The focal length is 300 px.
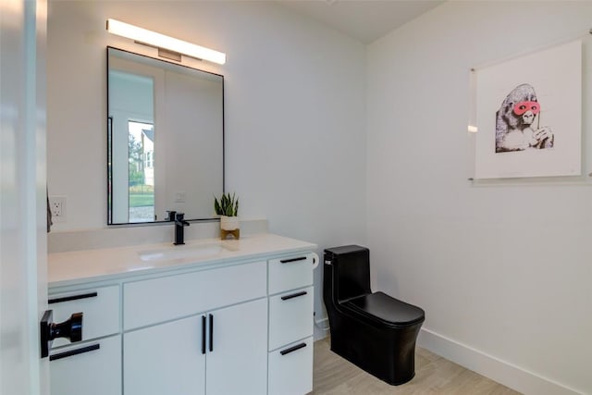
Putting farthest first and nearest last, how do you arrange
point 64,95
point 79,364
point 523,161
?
point 523,161, point 64,95, point 79,364

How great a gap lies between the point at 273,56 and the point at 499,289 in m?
2.19

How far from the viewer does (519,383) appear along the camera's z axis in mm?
1794

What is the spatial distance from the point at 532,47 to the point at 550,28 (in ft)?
0.37

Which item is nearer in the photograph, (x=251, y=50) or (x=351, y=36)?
(x=251, y=50)

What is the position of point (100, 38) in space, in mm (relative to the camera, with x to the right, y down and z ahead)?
(-1012, -823, 1535)

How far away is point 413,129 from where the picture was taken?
93.8 inches

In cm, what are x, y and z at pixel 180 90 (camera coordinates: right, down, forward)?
(-70, -65, 180)

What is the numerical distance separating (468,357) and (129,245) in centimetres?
228

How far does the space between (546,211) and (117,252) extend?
234 centimetres

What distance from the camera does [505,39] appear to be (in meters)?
1.86

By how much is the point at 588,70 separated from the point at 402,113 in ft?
3.65

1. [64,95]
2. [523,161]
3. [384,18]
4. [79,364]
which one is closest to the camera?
[79,364]

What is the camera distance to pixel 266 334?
59.5 inches

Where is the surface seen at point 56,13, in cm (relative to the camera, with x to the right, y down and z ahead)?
(-115, -89, 143)

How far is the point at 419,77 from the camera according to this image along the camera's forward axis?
2.34 metres

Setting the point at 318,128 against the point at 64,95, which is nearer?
the point at 64,95

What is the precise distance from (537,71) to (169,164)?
2.22 metres

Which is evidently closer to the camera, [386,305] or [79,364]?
[79,364]

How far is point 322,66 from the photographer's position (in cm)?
243

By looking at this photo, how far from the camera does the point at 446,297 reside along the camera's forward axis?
218 cm

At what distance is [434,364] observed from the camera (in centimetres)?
209

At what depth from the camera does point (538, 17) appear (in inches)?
67.5
